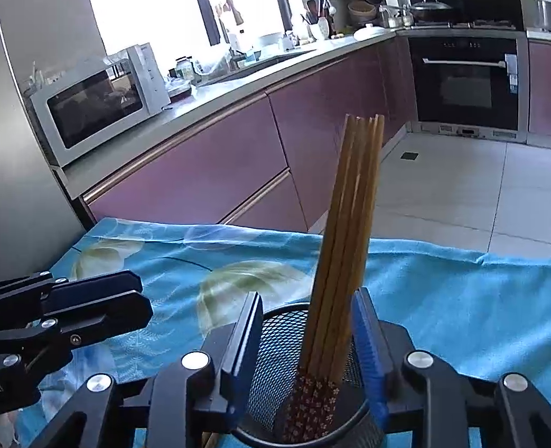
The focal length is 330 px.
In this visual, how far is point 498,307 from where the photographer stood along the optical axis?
228 millimetres

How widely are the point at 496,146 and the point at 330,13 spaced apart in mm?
1521

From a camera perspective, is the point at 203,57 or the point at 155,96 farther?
the point at 203,57

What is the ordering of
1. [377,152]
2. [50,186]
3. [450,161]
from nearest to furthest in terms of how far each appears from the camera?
[377,152] → [50,186] → [450,161]

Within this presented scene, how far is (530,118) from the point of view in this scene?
1.557 meters

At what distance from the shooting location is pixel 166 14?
1.371 meters

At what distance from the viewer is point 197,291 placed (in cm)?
36.8

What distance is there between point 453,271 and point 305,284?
0.150 m

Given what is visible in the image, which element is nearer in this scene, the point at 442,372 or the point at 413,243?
the point at 442,372

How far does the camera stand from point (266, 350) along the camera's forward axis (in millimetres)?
190

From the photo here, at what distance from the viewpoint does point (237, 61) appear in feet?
5.021

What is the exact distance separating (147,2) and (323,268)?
1.716m

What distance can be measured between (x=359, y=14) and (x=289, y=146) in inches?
69.66

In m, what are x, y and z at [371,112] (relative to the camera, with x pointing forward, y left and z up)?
(1.767, -0.556, 0.653)

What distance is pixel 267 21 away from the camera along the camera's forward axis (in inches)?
76.84

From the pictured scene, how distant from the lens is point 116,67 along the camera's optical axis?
816mm

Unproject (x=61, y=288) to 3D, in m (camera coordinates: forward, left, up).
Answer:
(0.148, 0.119, -0.035)

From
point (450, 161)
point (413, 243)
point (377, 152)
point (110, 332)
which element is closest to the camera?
point (110, 332)

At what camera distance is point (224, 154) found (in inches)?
40.08

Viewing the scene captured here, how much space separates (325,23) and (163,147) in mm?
1770

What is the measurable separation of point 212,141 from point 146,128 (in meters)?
0.213

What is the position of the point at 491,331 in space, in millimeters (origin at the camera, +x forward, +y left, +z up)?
(213, -176, -90)
